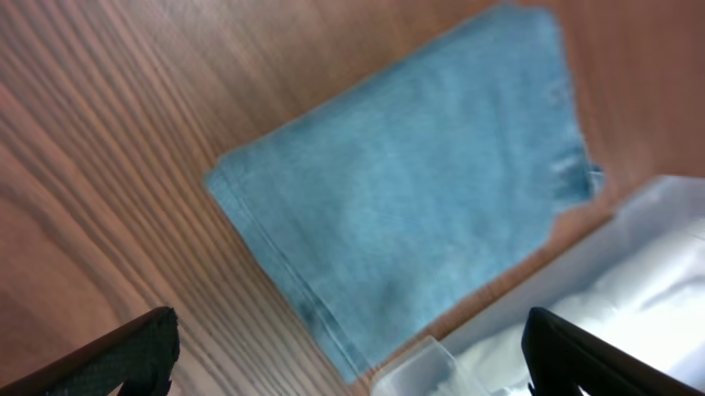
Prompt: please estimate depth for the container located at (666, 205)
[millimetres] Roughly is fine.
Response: 339 mm

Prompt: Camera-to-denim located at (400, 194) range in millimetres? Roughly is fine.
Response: 212 mm

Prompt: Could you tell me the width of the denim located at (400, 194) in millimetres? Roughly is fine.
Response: 217 mm

